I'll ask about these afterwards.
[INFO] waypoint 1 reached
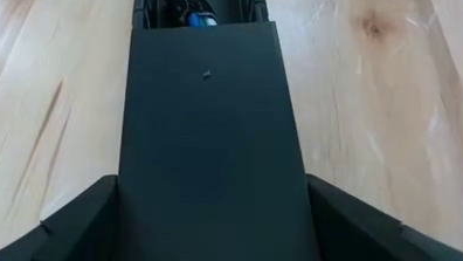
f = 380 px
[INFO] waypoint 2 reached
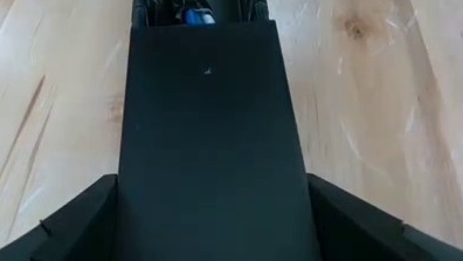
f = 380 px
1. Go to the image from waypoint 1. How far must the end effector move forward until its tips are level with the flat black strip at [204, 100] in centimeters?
1.6
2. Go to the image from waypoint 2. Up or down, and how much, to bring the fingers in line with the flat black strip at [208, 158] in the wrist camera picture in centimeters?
1.4 up
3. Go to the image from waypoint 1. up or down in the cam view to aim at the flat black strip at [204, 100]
up
